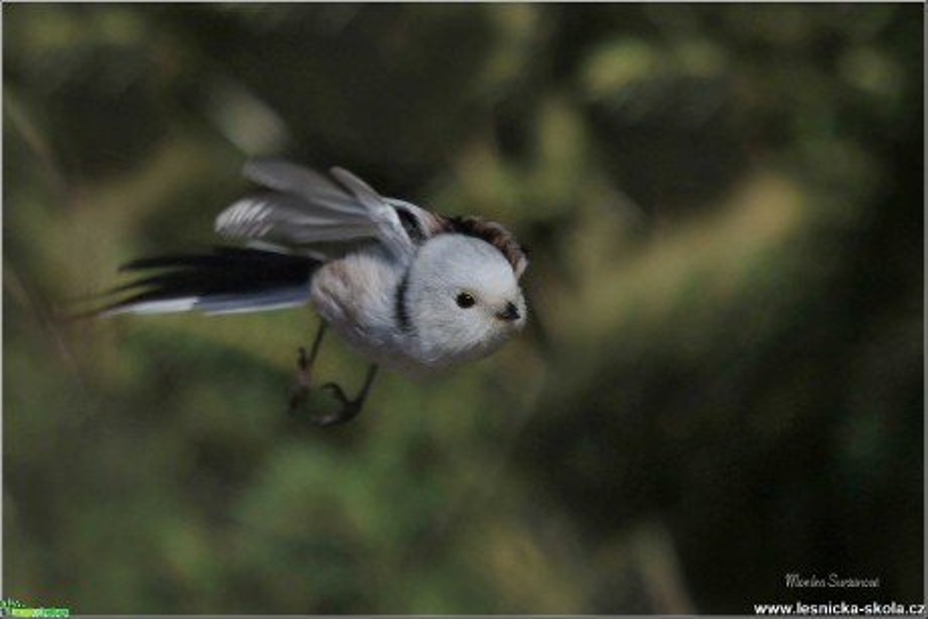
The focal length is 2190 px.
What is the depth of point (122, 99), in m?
0.61
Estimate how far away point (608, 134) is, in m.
0.61
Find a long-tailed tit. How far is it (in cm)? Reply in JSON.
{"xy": [350, 273], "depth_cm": 56.5}
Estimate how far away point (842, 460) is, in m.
0.60
